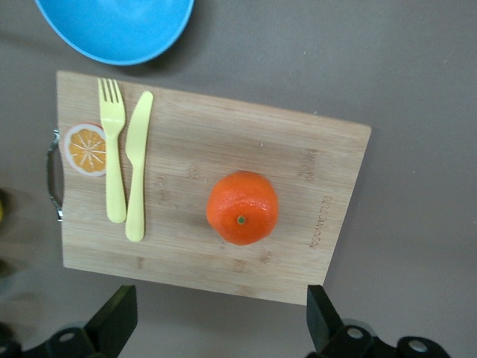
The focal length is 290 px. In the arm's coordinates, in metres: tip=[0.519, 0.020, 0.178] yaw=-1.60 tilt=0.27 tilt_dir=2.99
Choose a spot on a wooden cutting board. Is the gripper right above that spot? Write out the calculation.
Wooden cutting board: at (204, 138)
Going straight down, the gripper lands at: (233, 206)
Error right in the image ≈ -0.034 m
Error up in the image ≈ 0.053 m
Image right, in the arm's axes = (cos(yaw), sin(yaw)) = (cos(-1.60), sin(-1.60)) = (-0.029, -1.000)
Image up, in the arm's axes = (-sin(yaw), cos(yaw)) = (1.000, -0.029)
Move = error right × image right + error up × image up = -0.034 × (-0.029, -1.000) + 0.053 × (1.000, -0.029) = (0.054, 0.032) m
Goal = tip + move = (0.519, 0.020) + (0.054, 0.032) = (0.573, 0.052) m
Distance to move = √(0.054² + 0.032²) = 0.063 m
Lined up (within 0.02 m)? 0.063 ≥ 0.02, so no
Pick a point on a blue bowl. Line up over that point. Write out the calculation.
Blue bowl: at (123, 33)
Going straight down, the gripper lands at: (233, 206)
Error right in the image ≈ -0.107 m
Error up in the image ≈ 0.157 m
Image right, in the arm's axes = (cos(yaw), sin(yaw)) = (cos(-1.60), sin(-1.60)) = (-0.029, -1.000)
Image up, in the arm's axes = (-sin(yaw), cos(yaw)) = (1.000, -0.029)
Move = error right × image right + error up × image up = -0.107 × (-0.029, -1.000) + 0.157 × (1.000, -0.029) = (0.160, 0.102) m
Goal = tip + move = (0.519, 0.020) + (0.160, 0.102) = (0.679, 0.122) m
Distance to move = √(0.160² + 0.102²) = 0.190 m
Lined up already (within 0.02 m)? 0.190 ≥ 0.02, so no
